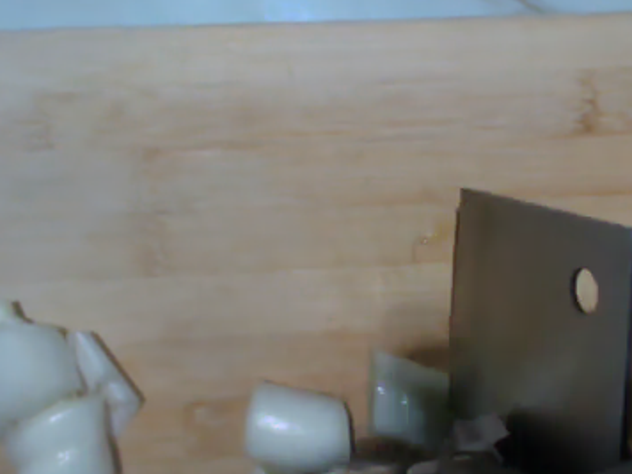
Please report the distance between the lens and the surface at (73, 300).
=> 260 mm
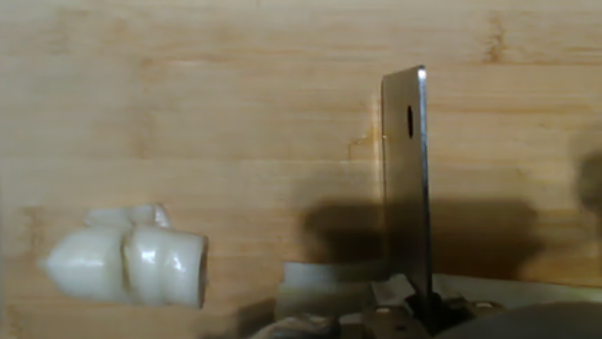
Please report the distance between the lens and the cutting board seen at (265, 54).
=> 250 mm
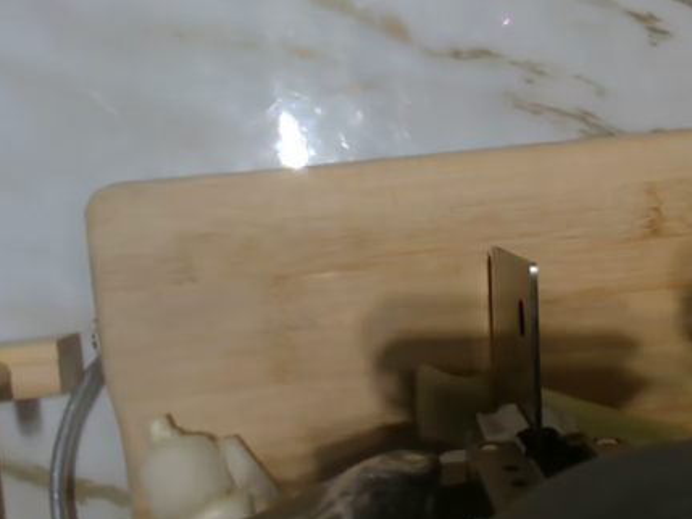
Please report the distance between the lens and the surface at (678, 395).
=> 267 mm
